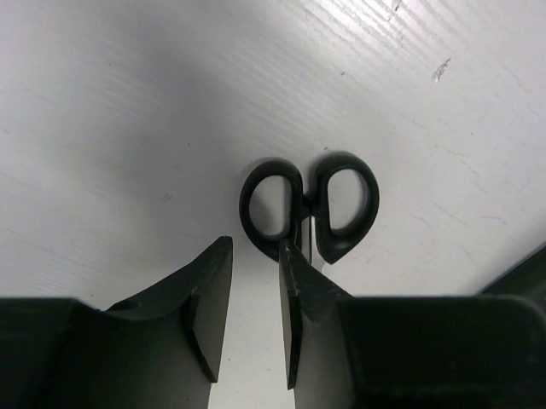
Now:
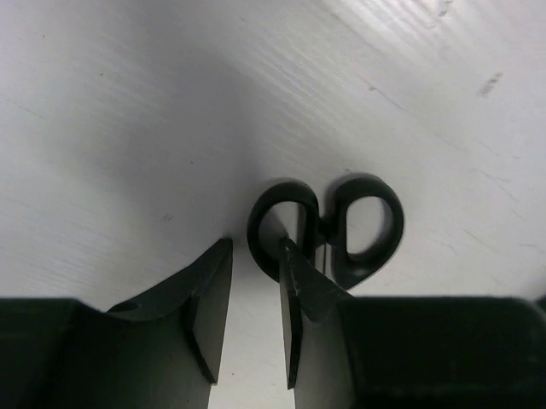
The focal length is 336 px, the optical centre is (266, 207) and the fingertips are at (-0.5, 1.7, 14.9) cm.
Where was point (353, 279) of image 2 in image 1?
[337, 252]
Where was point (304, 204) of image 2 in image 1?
[289, 179]
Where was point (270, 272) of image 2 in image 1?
[261, 246]
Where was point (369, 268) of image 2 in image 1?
[351, 242]
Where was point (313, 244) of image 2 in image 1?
[299, 217]
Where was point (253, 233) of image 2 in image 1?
[244, 209]
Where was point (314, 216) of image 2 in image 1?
[299, 193]
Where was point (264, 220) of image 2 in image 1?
[254, 195]
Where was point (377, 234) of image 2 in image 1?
[356, 209]
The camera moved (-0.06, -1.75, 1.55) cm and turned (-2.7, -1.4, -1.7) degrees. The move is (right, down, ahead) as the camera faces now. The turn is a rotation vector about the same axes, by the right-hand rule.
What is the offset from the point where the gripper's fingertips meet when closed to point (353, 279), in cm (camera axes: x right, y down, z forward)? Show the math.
In image 1: (337, 252)
Lens distortion: small
Corrected for the turn = (337, 252) rotated by (2.7, 1.4, 1.7) degrees = (344, 238)
Parallax in y = 238 - 279 = -41 px
Pixels from centre = 238 - 207 = 31 px
Depth = (focal length · move down - pixels from centre · move ahead) / parallax = (336 · (-1.75) - 31 · 1.55) / (-41) = (-588 - 48.05) / (-41) = -636.05 / (-41) = 15.5 cm
Right of the camera = (x - centre x) · depth / focal length = (353 - 266) · 15.5 / 336 = 4.0 cm
Down from the camera = (y - centre y) · depth / focal length = (279 - 207) · 15.5 / 336 = 3.3 cm
From the fingertips = (right, down, depth) - fingertips = (4.0, 3.3, 15.5) - (-0.5, 1.7, 14.9) = (4.5, 1.6, 0.6) cm
Would the fingertips close on that exact spot? maybe
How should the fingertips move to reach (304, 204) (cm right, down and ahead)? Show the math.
In image 1: (289, 179)
Lens distortion: small
Corrected for the turn = (289, 179) rotated by (2.7, 1.4, 1.7) degrees = (298, 164)
Parallax in y = 164 - 204 = -40 px
Pixels from centre = 164 - 207 = -43 px
Depth = (focal length · move down - pixels from centre · move ahead) / parallax = (336 · (-1.75) - (-43) · 1.55) / (-40) = (-588 - (-66.65)) / (-40) = -521.35 / (-40) = 13.0 cm
Right of the camera = (x - centre x) · depth / focal length = (304 - 266) · 13.0 / 336 = 1.5 cm
Down from the camera = (y - centre y) · depth / focal length = (204 - 207) · 13.0 / 336 = -0.1 cm
From the fingertips = (right, down, depth) - fingertips = (1.5, -0.1, 13.0) - (-0.5, 1.7, 14.9) = (2.0, -1.8, -1.9) cm
Would the fingertips close on that exact spot? no
